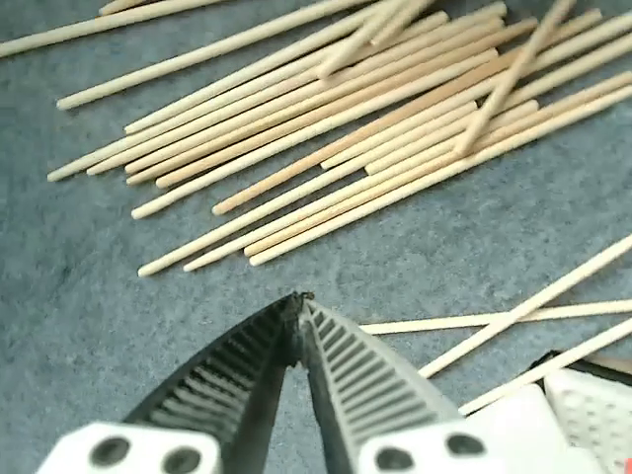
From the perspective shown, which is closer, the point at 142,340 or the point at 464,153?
the point at 464,153

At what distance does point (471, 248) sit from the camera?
0.218 m

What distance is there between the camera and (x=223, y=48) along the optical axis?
0.205m

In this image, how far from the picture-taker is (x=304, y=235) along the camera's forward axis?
8.91 inches

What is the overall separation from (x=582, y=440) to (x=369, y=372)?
0.634 ft

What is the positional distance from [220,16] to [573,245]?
7.67 inches

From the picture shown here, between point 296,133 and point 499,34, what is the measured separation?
0.096 metres

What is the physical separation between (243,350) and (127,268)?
170 mm

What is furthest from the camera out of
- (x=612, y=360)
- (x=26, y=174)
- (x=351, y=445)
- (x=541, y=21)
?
(x=26, y=174)

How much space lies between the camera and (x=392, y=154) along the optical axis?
0.207 m

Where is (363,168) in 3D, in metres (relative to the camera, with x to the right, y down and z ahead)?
(0.023, -0.033, 0.214)

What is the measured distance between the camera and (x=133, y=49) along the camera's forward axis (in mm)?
216

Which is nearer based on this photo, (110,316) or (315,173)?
(315,173)

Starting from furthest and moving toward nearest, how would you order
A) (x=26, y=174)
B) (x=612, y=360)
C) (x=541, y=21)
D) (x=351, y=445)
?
(x=26, y=174)
(x=612, y=360)
(x=541, y=21)
(x=351, y=445)

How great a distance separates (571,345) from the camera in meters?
0.225

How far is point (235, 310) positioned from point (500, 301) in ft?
0.458

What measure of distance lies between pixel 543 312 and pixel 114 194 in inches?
9.02

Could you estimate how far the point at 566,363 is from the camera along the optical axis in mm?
227

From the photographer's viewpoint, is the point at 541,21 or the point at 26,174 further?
the point at 26,174

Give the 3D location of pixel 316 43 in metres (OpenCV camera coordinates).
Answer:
(0.000, -0.086, 0.198)

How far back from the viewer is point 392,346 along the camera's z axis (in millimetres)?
242

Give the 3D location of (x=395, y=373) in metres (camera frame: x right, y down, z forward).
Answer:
(0.017, 0.029, 0.096)

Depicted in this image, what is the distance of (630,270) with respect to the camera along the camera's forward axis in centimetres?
20.9
